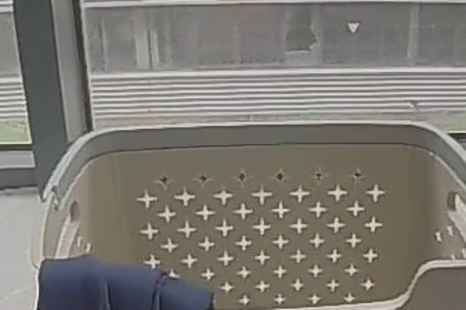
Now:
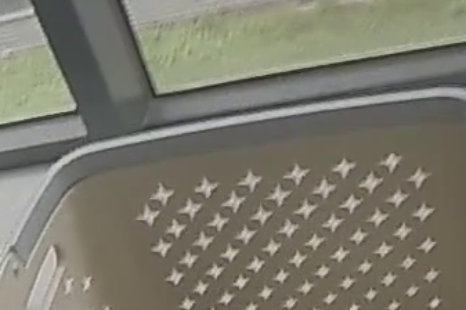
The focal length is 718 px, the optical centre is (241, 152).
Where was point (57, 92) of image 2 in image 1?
[1, 124]
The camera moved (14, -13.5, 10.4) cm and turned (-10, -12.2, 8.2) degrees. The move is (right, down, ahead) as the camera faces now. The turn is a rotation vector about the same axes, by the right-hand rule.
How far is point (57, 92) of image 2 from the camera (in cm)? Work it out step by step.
Match in image 1: (1, 124)
Lens distortion: too large to triangulate
Estimated depth ≈ 125.5 cm
